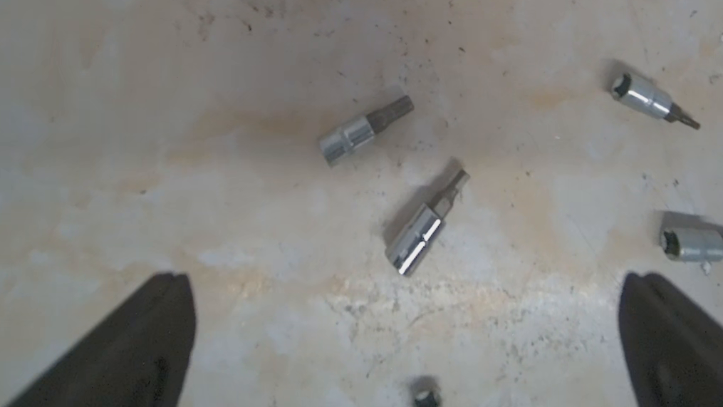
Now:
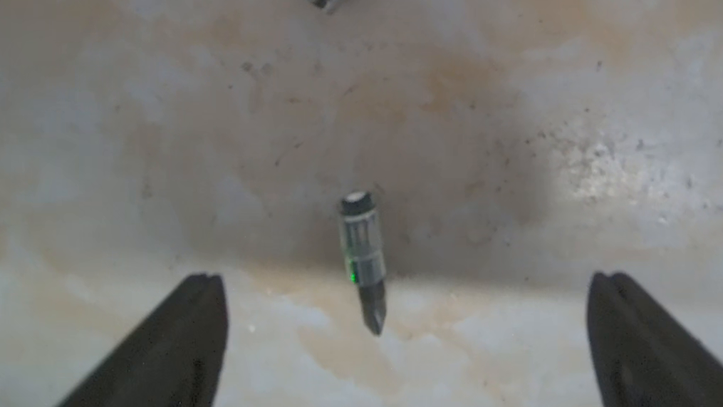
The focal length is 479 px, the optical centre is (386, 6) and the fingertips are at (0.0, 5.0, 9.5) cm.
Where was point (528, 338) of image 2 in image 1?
out of view
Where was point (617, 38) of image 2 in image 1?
[581, 271]
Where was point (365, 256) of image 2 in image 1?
out of view
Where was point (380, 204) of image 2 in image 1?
[440, 399]
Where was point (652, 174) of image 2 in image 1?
[611, 359]
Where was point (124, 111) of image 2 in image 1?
[261, 347]
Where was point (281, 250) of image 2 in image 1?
out of view
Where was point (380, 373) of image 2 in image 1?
out of view
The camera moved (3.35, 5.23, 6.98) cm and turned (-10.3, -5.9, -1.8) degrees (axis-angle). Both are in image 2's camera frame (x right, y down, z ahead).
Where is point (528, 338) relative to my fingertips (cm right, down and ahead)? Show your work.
Match in image 1: out of view, so can't triangulate
Estimated depth ≈ 11.5 cm
Right of the camera ≈ 3.4 cm
Down from the camera ≈ 7.5 cm
From the fingertips = (right, down, depth) - fingertips = (3.4, 7.5, 11.5) - (0.0, 5.0, 9.5) = (3.4, 2.5, 2.0) cm
Between the fingers? no
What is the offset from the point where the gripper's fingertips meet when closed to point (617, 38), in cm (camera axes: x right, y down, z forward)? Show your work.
Match in image 1: (581, 271)
Lens distortion: small, but non-square pixels can throw off triangulation
Estimated depth ≈ 10.3 cm
Right of the camera = (x - centre x) * depth / focal length = (617 - 386) * 10.3 / 479 = 5.0 cm
Down from the camera = (y - centre y) * depth / focal length = (38 - 6) * 10.3 / 479 = 0.7 cm
From the fingertips = (right, down, depth) - fingertips = (5.0, 0.7, 10.3) - (0.0, 5.0, 9.5) = (5.0, -4.3, 0.8) cm
Between the fingers? no
